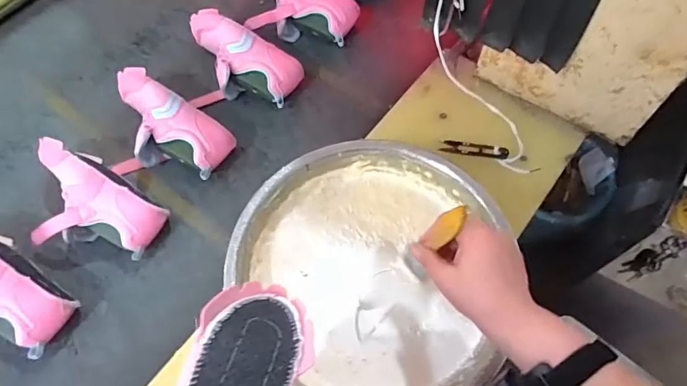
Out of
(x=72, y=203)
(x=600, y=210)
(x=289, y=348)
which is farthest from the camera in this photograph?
(x=600, y=210)

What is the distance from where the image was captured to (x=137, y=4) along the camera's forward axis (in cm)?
96.7

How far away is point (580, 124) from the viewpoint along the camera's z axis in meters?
0.727

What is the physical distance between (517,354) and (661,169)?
1.063 metres

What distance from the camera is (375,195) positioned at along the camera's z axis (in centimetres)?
64.0

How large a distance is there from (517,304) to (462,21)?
453 millimetres

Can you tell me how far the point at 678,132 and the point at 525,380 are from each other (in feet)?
3.239

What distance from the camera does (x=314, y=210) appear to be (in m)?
0.639

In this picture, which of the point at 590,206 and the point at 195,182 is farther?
the point at 590,206

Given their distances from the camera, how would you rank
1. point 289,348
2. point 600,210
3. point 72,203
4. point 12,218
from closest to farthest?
point 289,348 < point 72,203 < point 12,218 < point 600,210

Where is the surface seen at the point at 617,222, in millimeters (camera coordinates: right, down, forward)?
(708, 76, 1205)

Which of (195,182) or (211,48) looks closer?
(195,182)

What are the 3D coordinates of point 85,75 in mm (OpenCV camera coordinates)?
(-486, -222, 880)

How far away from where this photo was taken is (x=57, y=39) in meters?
0.921

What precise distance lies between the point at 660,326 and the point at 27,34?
62.97 inches

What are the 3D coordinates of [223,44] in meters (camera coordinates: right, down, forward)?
(-0.215, -0.264, 0.832)

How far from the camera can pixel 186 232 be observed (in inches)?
28.77

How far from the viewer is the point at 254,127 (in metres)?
0.815

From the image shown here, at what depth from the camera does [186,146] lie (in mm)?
735

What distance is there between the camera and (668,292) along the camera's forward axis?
39.34 inches

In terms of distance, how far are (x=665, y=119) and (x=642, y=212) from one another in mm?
230

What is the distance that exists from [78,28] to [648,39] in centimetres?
98.5
